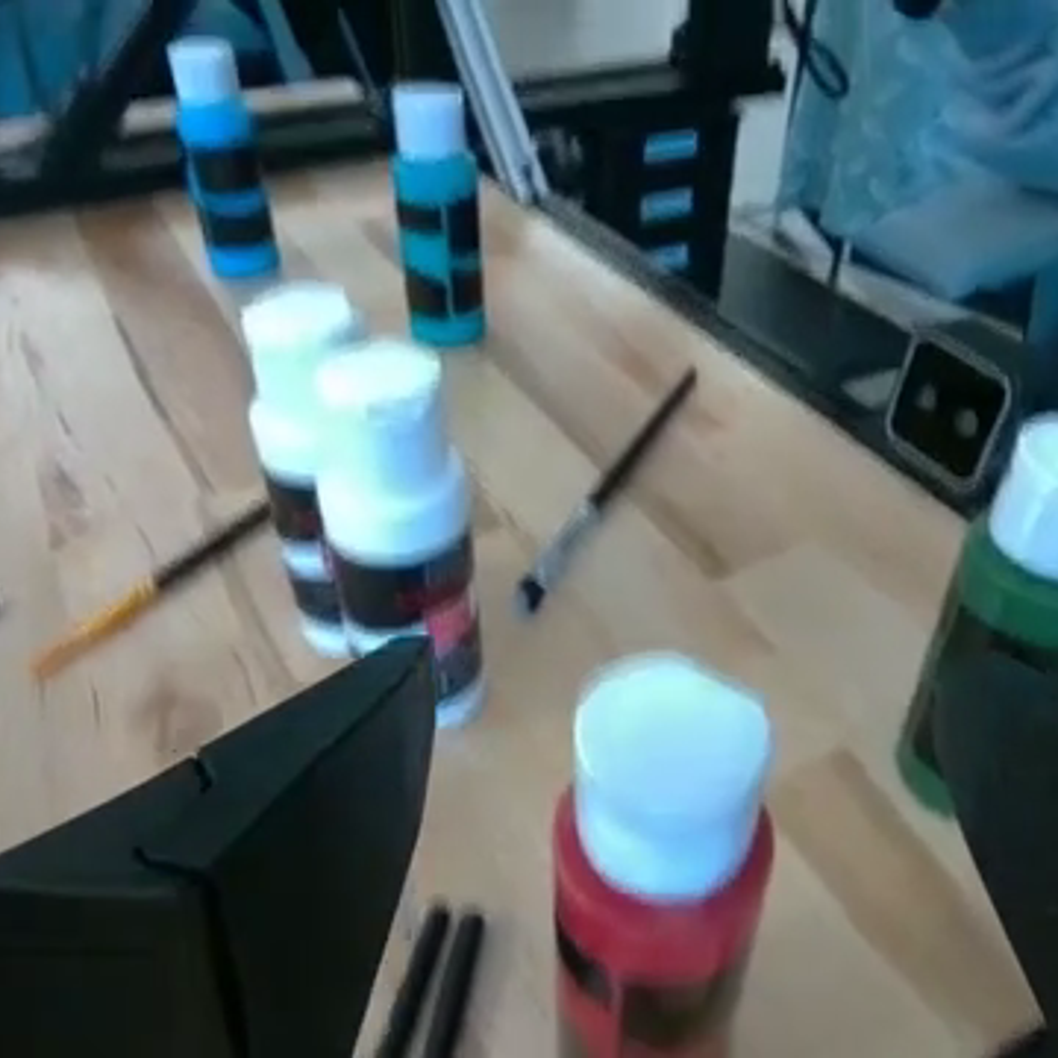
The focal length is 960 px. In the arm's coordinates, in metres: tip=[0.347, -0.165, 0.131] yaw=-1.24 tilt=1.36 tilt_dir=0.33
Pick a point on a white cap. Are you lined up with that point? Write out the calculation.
White cap: at (659, 853)
Spot straight below the gripper: (685, 835)
Offset right in the picture ≈ -0.003 m
Offset up in the picture ≈ 0.001 m
Picture right, in the arm's axes = (cos(yaw), sin(yaw)) = (cos(-1.24), sin(-1.24)) = (0.325, -0.946)
Picture up, in the arm's axes = (-sin(yaw), cos(yaw)) = (0.946, 0.325)
Move = offset right · picture right + offset up · picture up = -0.003 · (0.325, -0.946) + 0.001 · (0.946, 0.325) = (0.000, 0.003) m
Goal = tip + move = (0.347, -0.165) + (0.000, 0.003) = (0.347, -0.162) m
Distance to move = √(0.000² + 0.003²) = 0.003 m
Lined up (within 0.02 m)? 0.003 < 0.02, so yes
